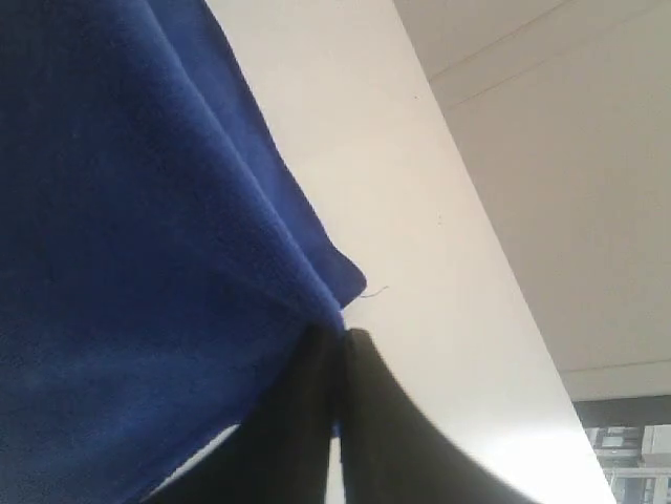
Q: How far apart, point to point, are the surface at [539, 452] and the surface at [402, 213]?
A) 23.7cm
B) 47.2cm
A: A)
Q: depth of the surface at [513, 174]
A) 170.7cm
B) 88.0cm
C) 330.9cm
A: B)
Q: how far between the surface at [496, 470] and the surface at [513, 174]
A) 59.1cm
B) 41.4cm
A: A)
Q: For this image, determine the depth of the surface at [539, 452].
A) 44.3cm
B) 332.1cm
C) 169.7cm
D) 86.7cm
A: A)
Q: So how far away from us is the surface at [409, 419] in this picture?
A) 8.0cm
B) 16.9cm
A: A)
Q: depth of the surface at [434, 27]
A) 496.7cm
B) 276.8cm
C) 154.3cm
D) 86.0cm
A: D)
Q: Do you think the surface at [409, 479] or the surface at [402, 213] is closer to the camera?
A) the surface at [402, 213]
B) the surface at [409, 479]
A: B)
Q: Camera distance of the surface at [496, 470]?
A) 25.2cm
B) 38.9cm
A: B)
